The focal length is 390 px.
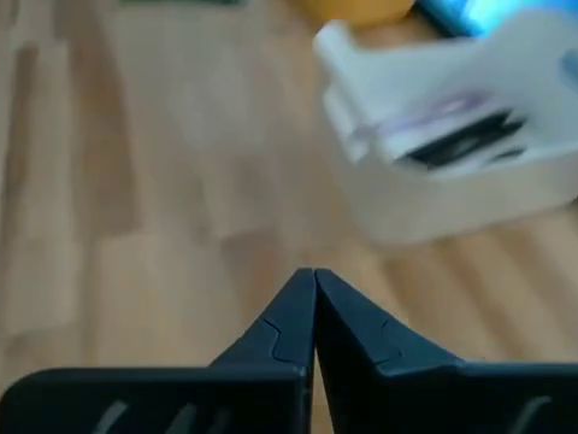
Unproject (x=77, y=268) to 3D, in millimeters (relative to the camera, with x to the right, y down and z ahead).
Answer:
(-127, 31, 229)

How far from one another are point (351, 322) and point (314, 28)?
1.288 feet

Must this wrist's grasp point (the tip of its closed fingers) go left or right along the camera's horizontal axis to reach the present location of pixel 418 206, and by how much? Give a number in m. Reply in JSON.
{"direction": "right", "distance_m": 0.067}

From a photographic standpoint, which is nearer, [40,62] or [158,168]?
[158,168]

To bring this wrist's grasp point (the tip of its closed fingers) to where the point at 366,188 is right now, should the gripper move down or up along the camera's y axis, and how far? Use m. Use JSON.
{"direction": "up", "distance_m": 0.036}

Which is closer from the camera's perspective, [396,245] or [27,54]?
[396,245]

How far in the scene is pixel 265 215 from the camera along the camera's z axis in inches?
10.37

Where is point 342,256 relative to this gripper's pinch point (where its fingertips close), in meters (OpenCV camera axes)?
(0.026, 0.006, 0.142)

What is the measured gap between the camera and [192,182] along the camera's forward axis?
274mm

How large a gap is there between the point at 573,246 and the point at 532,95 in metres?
0.13

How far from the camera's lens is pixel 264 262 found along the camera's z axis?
244 mm

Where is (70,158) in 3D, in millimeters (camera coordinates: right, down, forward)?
(-158, -42, 276)

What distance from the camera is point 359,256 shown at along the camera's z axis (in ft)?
0.83

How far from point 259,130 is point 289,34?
0.14 meters

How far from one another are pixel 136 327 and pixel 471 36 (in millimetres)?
395

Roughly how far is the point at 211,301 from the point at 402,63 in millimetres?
218

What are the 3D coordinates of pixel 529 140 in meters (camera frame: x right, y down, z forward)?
(0.198, -0.063, 0.324)

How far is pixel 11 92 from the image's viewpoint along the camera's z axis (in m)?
0.31

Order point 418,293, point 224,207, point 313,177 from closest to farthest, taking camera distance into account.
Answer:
point 418,293
point 224,207
point 313,177

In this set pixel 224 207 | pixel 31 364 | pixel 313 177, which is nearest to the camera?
pixel 31 364

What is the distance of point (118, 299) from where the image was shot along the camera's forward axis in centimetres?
22.0

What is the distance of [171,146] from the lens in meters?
0.29

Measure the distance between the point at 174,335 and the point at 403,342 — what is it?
174 millimetres

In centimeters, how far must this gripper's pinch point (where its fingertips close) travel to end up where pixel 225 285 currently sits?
13.3

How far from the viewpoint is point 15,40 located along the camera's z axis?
0.35 metres

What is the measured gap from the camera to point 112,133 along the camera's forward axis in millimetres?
295
